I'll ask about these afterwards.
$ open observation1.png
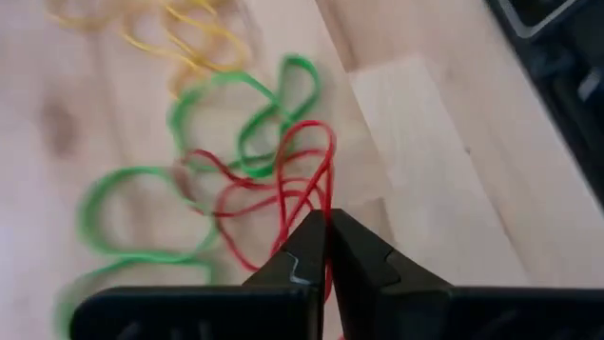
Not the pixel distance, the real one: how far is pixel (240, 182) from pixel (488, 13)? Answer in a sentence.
The real-world distance between pixel (240, 182) and pixel (488, 13) is approximately 172 mm.
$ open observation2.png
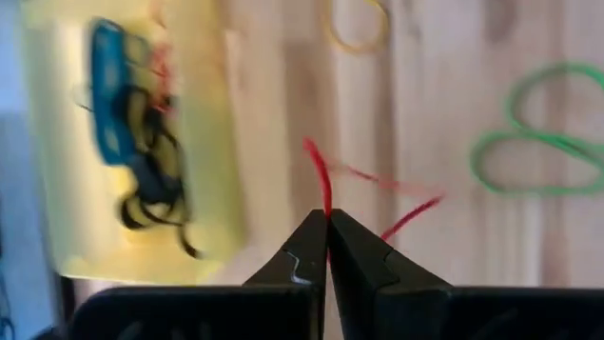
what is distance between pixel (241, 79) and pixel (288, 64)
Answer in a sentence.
Measured point to point, pixel (241, 79) and pixel (288, 64) are 47 mm apart.
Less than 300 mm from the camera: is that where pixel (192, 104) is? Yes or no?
yes
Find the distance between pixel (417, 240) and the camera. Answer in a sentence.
The distance between the camera and pixel (417, 240) comes out to 225 mm.
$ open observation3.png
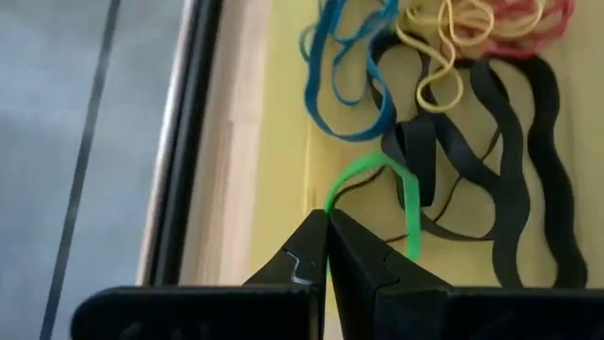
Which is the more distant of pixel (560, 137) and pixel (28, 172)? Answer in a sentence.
Of pixel (560, 137) and pixel (28, 172), the one with the larger depth is pixel (28, 172).
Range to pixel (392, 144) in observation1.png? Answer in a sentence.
Looking through the camera, pixel (392, 144) in observation1.png is about 162 mm away.
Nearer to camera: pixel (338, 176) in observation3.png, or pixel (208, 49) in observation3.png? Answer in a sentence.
Of pixel (208, 49) in observation3.png and pixel (338, 176) in observation3.png, the one nearer the lens is pixel (338, 176) in observation3.png.
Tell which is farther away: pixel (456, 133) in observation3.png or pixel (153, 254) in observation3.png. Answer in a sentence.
Of pixel (456, 133) in observation3.png and pixel (153, 254) in observation3.png, the more distant from the viewpoint is pixel (153, 254) in observation3.png.
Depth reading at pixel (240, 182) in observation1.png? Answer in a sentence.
Seen from the camera, pixel (240, 182) in observation1.png lies at a depth of 158 mm.
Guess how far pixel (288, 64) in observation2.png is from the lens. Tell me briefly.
The scene depth at pixel (288, 64) in observation2.png is 249 mm.
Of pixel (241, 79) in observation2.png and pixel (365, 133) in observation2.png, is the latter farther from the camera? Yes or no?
no
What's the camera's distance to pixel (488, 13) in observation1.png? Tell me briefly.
Pixel (488, 13) in observation1.png is at a depth of 178 mm.
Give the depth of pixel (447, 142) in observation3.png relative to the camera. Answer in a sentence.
Judging by eye, pixel (447, 142) in observation3.png is 188 mm from the camera.
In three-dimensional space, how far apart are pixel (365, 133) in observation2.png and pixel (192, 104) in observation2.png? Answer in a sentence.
Pixel (365, 133) in observation2.png and pixel (192, 104) in observation2.png are 131 mm apart.
